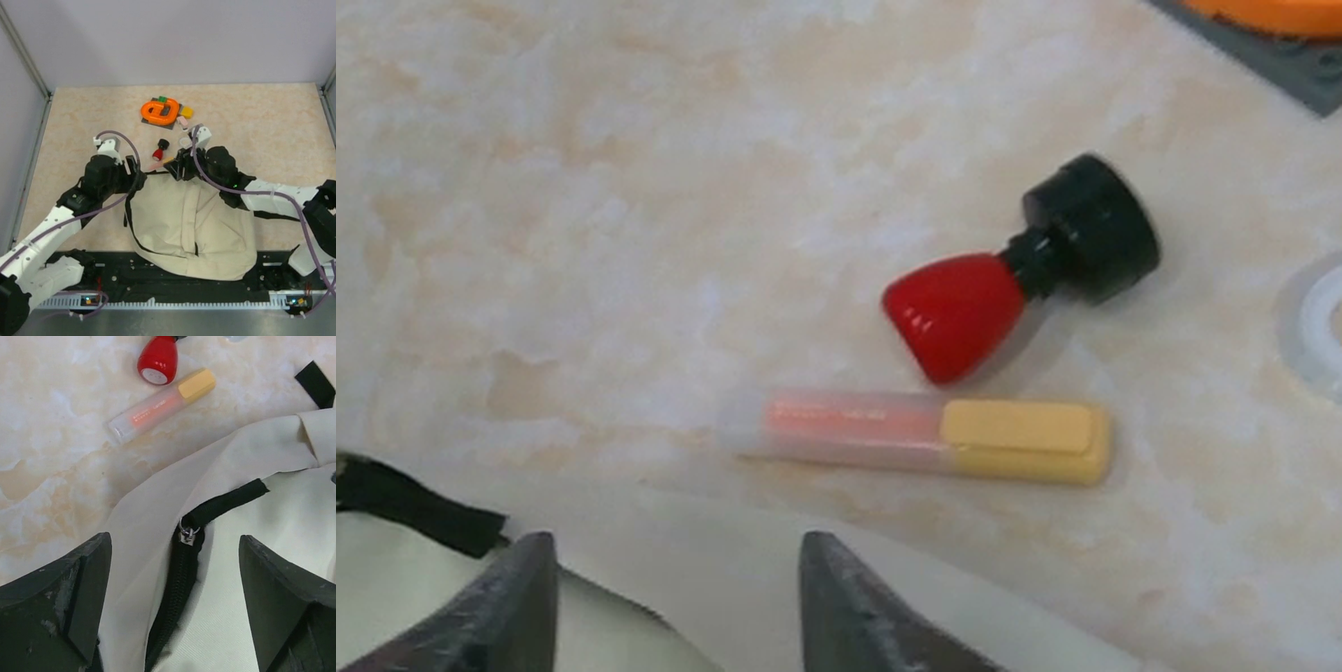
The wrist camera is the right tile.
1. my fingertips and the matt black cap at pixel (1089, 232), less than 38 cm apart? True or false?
True
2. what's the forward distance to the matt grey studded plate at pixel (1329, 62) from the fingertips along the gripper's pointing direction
~19.7 cm
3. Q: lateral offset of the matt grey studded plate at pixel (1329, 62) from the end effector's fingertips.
Right by 19.7 cm
